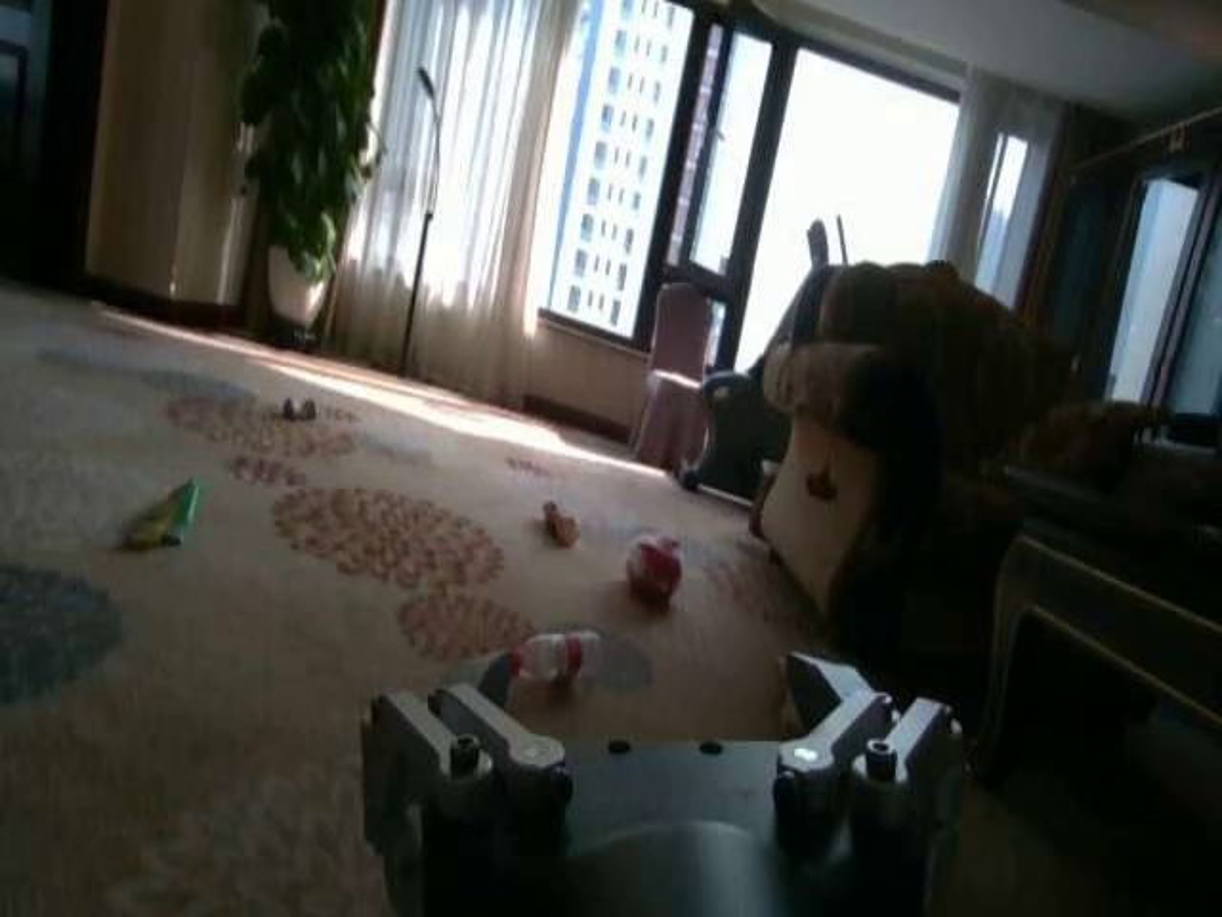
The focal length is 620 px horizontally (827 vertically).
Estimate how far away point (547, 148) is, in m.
4.021
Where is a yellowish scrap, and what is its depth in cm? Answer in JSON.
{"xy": [558, 522], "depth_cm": 189.3}
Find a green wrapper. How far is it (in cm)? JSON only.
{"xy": [163, 516], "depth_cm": 120.4}
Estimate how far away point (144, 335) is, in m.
2.682
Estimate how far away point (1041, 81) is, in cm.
371.7
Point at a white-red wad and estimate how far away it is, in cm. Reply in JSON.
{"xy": [653, 566], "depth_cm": 165.3}
